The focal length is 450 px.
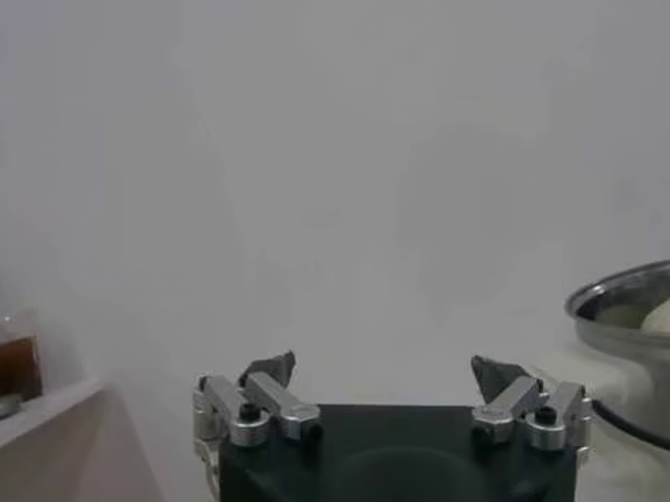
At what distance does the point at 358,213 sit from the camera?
0.651 metres

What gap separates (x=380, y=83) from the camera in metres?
0.637

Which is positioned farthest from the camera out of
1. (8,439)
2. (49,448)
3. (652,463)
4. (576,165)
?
(49,448)

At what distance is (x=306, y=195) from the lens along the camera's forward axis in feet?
2.150

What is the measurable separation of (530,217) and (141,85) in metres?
0.589

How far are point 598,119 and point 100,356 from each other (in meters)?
0.806

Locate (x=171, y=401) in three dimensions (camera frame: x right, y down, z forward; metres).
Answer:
(-0.245, 0.226, 0.688)

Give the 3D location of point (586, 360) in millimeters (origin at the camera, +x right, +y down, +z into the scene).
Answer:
(174, 76, 298)

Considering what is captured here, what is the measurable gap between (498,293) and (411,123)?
0.276 meters

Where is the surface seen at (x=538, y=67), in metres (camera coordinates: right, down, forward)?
(0.288, -0.259, 0.618)

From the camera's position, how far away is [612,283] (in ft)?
1.367

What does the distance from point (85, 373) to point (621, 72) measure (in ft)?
2.937

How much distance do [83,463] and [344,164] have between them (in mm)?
600

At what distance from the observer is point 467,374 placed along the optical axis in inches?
25.65

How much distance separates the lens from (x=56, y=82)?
26.52 inches

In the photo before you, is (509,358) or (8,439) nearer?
(8,439)

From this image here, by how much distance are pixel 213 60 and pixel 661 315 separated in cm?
63.0

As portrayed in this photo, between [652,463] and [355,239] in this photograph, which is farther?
[355,239]

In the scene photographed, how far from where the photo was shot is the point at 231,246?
0.668m

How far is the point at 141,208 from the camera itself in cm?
67.4

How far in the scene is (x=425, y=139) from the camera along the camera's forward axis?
2.091ft

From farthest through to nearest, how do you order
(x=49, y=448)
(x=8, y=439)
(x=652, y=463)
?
(x=49, y=448), (x=8, y=439), (x=652, y=463)
